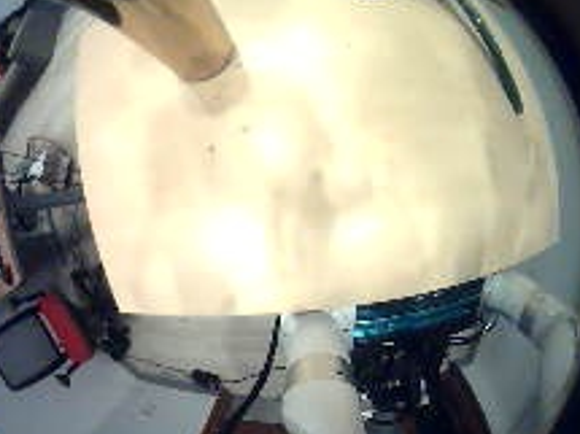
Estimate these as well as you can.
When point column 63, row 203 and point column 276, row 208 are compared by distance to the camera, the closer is point column 276, row 208.
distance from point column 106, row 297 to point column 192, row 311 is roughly 153 centimetres
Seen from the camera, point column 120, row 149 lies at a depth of 28 centimetres.
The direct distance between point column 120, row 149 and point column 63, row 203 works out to 100 centimetres.
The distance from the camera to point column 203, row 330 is 111 centimetres.
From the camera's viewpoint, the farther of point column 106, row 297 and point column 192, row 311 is point column 106, row 297.
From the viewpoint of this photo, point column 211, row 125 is 28 centimetres away.
